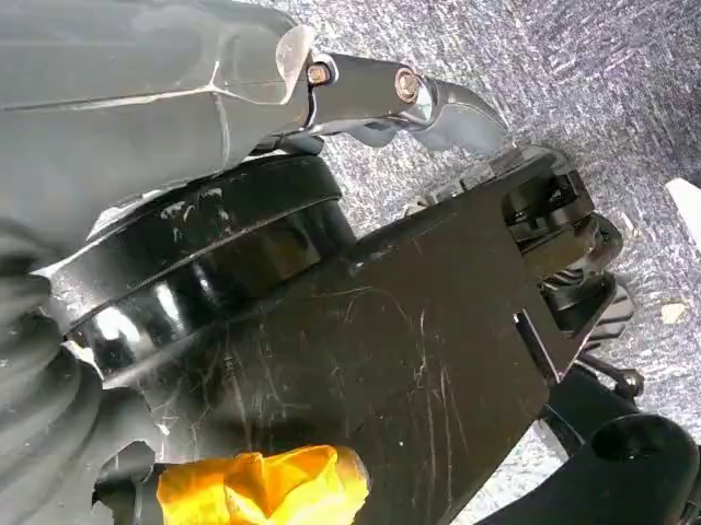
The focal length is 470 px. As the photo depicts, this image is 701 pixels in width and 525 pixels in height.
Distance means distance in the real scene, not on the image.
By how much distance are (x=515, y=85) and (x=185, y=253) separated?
0.34 m

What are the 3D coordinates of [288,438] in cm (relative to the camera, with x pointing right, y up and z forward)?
(-1.5, -4.3, 11.5)

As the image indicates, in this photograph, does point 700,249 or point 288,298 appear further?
point 700,249

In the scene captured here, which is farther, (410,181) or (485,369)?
(410,181)

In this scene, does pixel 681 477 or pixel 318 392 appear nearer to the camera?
pixel 318 392

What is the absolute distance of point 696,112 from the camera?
0.33m

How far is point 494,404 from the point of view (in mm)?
142

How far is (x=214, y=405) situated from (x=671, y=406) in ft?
1.36

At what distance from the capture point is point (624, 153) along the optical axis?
13.96 inches

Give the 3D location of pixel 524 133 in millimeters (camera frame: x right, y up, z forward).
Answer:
(145, 107, 385)

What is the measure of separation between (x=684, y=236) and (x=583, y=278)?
0.23 m

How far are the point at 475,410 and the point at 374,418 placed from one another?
35 mm

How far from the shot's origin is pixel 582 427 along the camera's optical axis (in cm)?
23.8

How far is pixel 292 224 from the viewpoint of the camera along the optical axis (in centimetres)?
13.3

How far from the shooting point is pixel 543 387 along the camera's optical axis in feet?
0.51

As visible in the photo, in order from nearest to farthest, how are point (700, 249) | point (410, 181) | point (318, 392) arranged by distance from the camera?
1. point (318, 392)
2. point (700, 249)
3. point (410, 181)

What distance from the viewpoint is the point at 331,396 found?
12.1 cm

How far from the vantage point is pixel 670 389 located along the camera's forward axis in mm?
376

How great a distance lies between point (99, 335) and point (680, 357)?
0.42 m

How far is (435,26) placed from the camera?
393 millimetres

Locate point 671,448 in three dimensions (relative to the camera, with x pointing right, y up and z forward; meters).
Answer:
(0.142, -0.083, 0.196)

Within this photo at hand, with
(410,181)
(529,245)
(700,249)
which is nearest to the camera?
(529,245)
